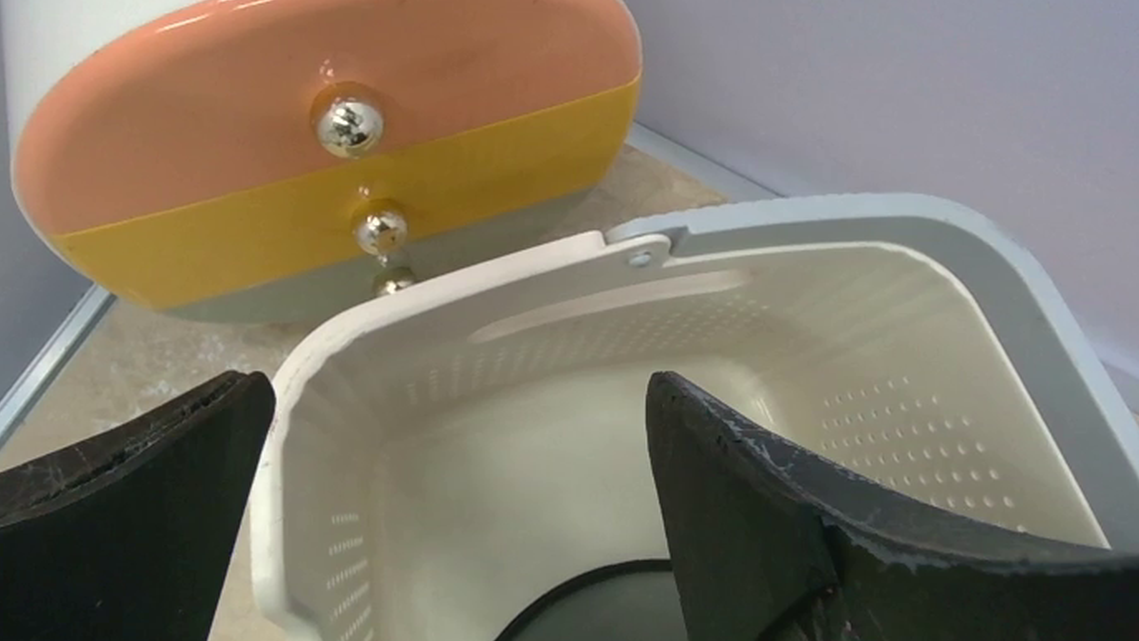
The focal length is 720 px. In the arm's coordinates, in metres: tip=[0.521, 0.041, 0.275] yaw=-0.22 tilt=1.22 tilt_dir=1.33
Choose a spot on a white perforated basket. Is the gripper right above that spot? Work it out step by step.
White perforated basket: at (863, 318)
Going straight down, the gripper lands at: (442, 490)
Error right in the picture ~ 0.171 m
Error up in the picture ~ 0.060 m
Picture right, in the arm's axes = (cos(yaw), sin(yaw)) = (cos(-0.22), sin(-0.22)) = (0.976, -0.218)
Picture up, in the arm's axes = (-sin(yaw), cos(yaw)) = (0.218, 0.976)
Move = error right * picture right + error up * picture up = 0.171 * (0.976, -0.218) + 0.060 * (0.218, 0.976) = (0.180, 0.021) m
Goal = tip + move = (0.521, 0.041) + (0.180, 0.021) = (0.701, 0.062) m
Length of the move = sqrt(0.180**2 + 0.021**2) = 0.181 m
Lined up (within 0.02 m)? 0.181 >= 0.02, so no
